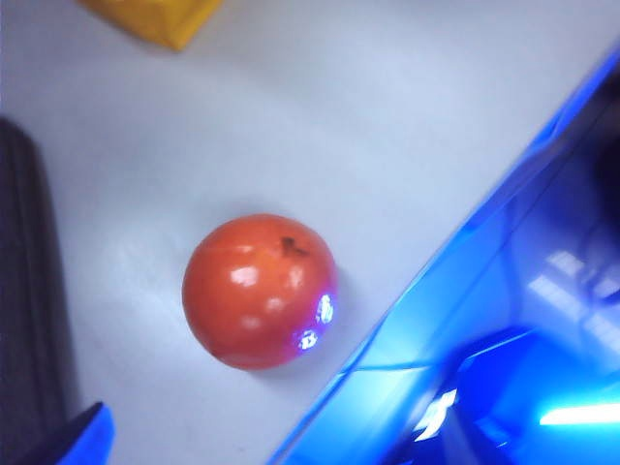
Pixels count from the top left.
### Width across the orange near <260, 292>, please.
7.4 cm

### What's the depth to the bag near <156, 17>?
29.2 cm

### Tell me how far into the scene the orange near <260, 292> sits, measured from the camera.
18.8 cm

